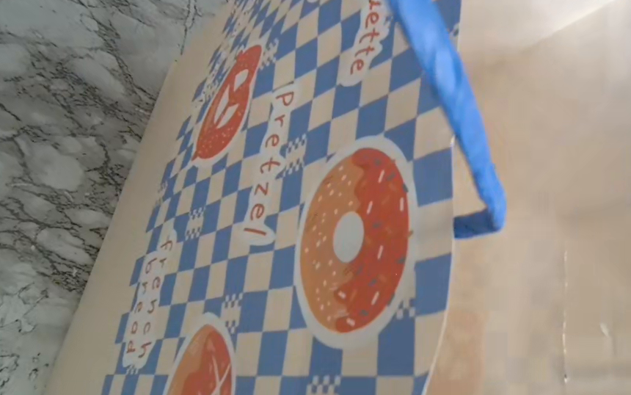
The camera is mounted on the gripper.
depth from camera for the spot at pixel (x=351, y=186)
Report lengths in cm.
11.8 cm.
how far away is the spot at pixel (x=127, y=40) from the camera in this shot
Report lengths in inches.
14.0 in.
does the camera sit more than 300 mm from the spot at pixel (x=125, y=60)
Yes.
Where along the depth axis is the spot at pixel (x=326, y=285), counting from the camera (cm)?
11.5 cm.
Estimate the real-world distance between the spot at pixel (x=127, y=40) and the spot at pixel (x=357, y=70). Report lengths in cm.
27.1 cm.
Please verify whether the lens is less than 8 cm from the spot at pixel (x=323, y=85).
No.
